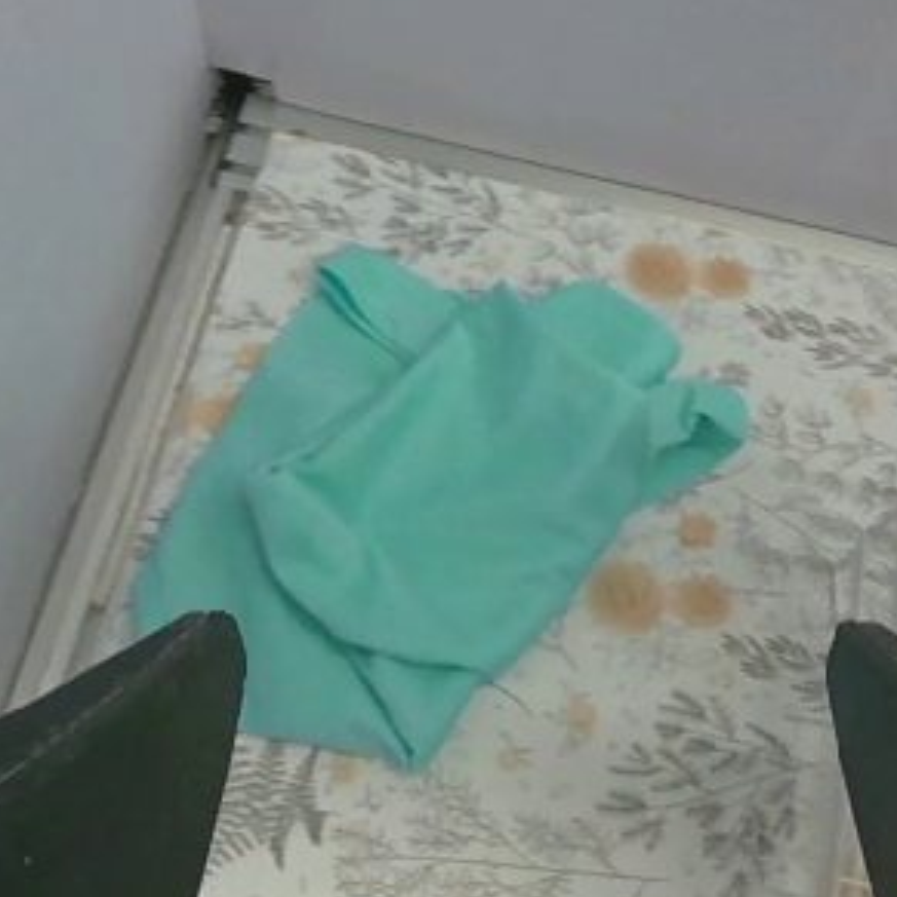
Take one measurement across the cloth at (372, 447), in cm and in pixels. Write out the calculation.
Real size ≈ 20.7 cm
Edge pixels: (272, 352), (554, 619)
Apparent size = √((554 - 272)² + (619 - 352)²) = 388 px
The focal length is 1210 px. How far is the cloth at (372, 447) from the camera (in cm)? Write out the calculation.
Depth = focal length × real size / apparent size = 1210 × 20.7 / 388 = 64.6 cm
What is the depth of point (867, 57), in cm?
63.4
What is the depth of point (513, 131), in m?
0.724
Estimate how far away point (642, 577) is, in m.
0.627
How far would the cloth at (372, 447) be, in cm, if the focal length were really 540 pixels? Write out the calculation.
Depth = focal length × real size / apparent size = 540 × 20.7 / 388 = 28.8 cm
